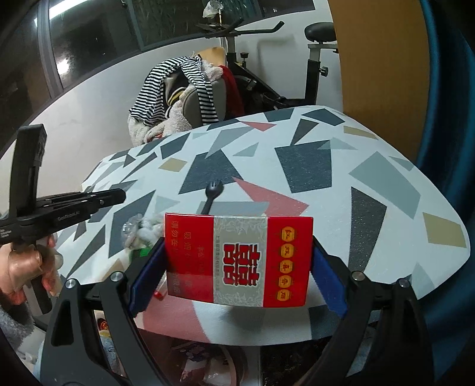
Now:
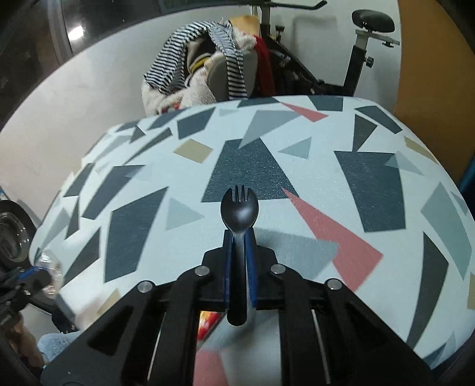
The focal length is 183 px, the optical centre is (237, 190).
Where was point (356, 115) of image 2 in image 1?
[301, 119]
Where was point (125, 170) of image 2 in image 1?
[122, 185]
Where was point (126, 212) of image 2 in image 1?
[124, 211]
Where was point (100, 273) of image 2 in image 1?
[105, 253]
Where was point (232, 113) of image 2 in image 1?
[203, 135]
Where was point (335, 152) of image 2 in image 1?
[275, 148]
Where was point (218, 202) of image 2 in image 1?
[189, 192]
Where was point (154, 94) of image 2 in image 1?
[139, 127]
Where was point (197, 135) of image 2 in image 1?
[176, 154]
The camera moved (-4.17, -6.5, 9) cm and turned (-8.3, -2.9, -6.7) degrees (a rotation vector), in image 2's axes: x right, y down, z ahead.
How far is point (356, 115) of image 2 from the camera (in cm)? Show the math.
Same point in image 1: (301, 119)
Lens distortion: too large to triangulate
Depth by eye ~ 31.2 cm
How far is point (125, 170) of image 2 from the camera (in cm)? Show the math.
Same point in image 1: (122, 185)
Lens distortion: too large to triangulate
Depth by eye ~ 32.8 cm
